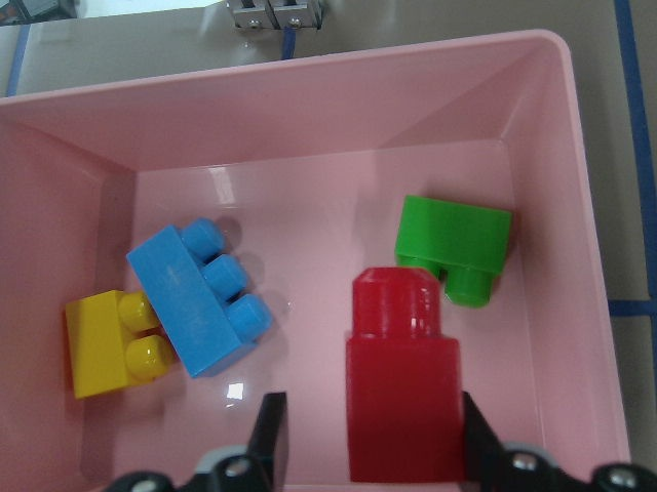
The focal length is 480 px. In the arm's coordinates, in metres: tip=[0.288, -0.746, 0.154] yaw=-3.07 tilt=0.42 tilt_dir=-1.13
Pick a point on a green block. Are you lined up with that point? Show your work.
Green block: at (459, 240)
Spot straight below the gripper: (365, 417)
Offset right in the image ≈ 0.048 m
Offset up in the image ≈ 0.090 m
Image right, in the arm's axes = (cos(yaw), sin(yaw)) = (cos(-3.07), sin(-3.07)) = (-0.997, -0.072)
Image up, in the arm's axes = (-sin(yaw), cos(yaw)) = (0.072, -0.997)
Move = offset right · image right + offset up · image up = 0.048 · (-0.997, -0.072) + 0.090 · (0.072, -0.997) = (-0.041, -0.093) m
Target = tip + move = (0.288, -0.746) + (-0.041, -0.093) = (0.247, -0.839) m
Distance to move = √((-0.041)² + (-0.093)²) = 0.102 m
Lined up (within 0.02 m)? 0.102 ≥ 0.02, so no
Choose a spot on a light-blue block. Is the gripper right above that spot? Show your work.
Light-blue block: at (190, 284)
Spot straight below the gripper: (365, 417)
Offset right in the image ≈ -0.121 m
Offset up in the image ≈ 0.074 m
Image right, in the arm's axes = (cos(yaw), sin(yaw)) = (cos(-3.07), sin(-3.07)) = (-0.997, -0.072)
Image up, in the arm's axes = (-sin(yaw), cos(yaw)) = (0.072, -0.997)
Move = offset right · image right + offset up · image up = -0.121 · (-0.997, -0.072) + 0.074 · (0.072, -0.997) = (0.126, -0.065) m
Target = tip + move = (0.288, -0.746) + (0.126, -0.065) = (0.414, -0.811) m
Distance to move = √(0.126² + (-0.065)²) = 0.142 m
Lined up (within 0.02 m)? 0.142 ≥ 0.02, so no
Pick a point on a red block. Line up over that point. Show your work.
Red block: at (404, 400)
Spot straight below the gripper: (365, 417)
Offset right in the image ≈ 0.013 m
Offset up in the image ≈ 0.006 m
Image right, in the arm's axes = (cos(yaw), sin(yaw)) = (cos(-3.07), sin(-3.07)) = (-0.997, -0.072)
Image up, in the arm's axes = (-sin(yaw), cos(yaw)) = (0.072, -0.997)
Move = offset right · image right + offset up · image up = 0.013 · (-0.997, -0.072) + 0.006 · (0.072, -0.997) = (-0.013, -0.007) m
Target = tip + move = (0.288, -0.746) + (-0.013, -0.007) = (0.275, -0.753) m
Distance to move = √((-0.013)² + (-0.007)²) = 0.015 m
Already lined up (within 0.02 m)? 0.015 < 0.02, so yes
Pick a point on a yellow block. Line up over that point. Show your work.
Yellow block: at (113, 356)
Spot straight below the gripper: (365, 417)
Offset right in the image ≈ -0.174 m
Offset up in the image ≈ 0.032 m
Image right, in the arm's axes = (cos(yaw), sin(yaw)) = (cos(-3.07), sin(-3.07)) = (-0.997, -0.072)
Image up, in the arm's axes = (-sin(yaw), cos(yaw)) = (0.072, -0.997)
Move = offset right · image right + offset up · image up = -0.174 · (-0.997, -0.072) + 0.032 · (0.072, -0.997) = (0.176, -0.019) m
Target = tip + move = (0.288, -0.746) + (0.176, -0.019) = (0.464, -0.765) m
Distance to move = √(0.176² + (-0.019)²) = 0.177 m
Already lined up (within 0.02 m)? 0.177 ≥ 0.02, so no
